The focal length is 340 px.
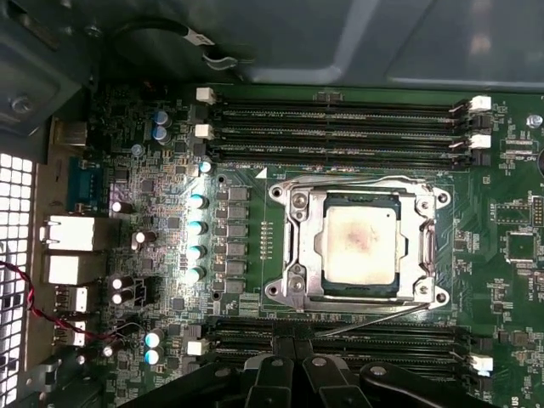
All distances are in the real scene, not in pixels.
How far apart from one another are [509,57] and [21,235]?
9.62 inches

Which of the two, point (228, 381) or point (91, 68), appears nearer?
point (228, 381)

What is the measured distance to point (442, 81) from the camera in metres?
0.186

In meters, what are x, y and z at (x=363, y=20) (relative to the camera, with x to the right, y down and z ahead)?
(0.038, -0.078, 0.138)

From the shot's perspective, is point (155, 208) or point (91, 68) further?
point (155, 208)

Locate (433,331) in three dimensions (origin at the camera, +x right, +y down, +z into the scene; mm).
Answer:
(89, 68, 183)

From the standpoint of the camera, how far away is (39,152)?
16.2 cm

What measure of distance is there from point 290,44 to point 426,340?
0.171m

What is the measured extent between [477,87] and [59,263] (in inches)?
9.56

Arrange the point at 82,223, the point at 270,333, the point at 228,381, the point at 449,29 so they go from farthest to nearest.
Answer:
the point at 270,333
the point at 82,223
the point at 449,29
the point at 228,381

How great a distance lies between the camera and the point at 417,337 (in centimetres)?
18.3

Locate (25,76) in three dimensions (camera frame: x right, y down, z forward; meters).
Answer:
(-0.091, -0.049, 0.122)

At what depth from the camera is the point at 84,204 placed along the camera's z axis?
189mm

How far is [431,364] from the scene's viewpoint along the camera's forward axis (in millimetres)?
182

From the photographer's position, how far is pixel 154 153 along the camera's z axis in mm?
196

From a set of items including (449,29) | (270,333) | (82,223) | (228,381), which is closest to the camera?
(228,381)

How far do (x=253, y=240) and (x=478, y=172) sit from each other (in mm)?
135

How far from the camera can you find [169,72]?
188 millimetres

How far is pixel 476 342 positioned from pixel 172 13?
0.696 ft

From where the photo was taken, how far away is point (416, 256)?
0.598 ft

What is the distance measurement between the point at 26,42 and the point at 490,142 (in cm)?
22.5

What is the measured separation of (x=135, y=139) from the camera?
196 mm

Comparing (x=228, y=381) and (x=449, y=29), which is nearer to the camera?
(x=228, y=381)
